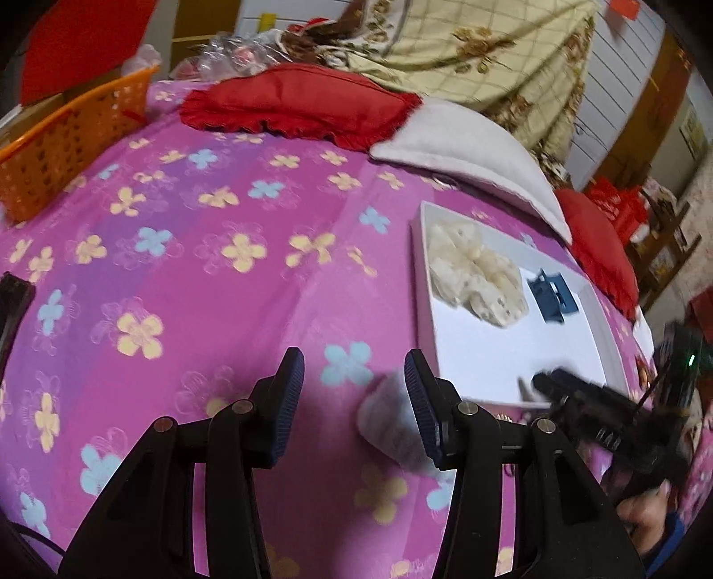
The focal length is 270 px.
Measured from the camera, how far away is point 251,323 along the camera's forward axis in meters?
0.18

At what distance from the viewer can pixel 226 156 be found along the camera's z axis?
0.29m

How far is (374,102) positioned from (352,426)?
46.5cm

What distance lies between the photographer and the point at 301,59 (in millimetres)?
566

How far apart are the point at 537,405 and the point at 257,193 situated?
333 millimetres

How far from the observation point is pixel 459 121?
0.39 metres

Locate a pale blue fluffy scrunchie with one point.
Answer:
(392, 421)

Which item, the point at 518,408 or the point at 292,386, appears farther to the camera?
the point at 518,408

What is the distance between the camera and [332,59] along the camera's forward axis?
1.935ft

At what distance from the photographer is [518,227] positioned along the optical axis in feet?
1.35

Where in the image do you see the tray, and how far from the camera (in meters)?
[473, 356], 0.211 meters

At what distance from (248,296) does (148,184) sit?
7.89 inches

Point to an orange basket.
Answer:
(58, 147)

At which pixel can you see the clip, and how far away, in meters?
[551, 296], 0.267 meters

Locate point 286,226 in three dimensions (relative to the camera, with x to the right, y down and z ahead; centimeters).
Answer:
(-6.1, -6.0, 24.4)

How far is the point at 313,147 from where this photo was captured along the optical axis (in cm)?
36.2

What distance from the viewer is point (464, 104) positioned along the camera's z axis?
0.63 meters

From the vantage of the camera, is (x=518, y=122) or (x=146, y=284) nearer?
(x=146, y=284)

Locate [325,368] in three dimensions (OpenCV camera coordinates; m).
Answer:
(-0.018, 0.051, 0.175)

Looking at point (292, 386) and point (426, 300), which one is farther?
point (426, 300)
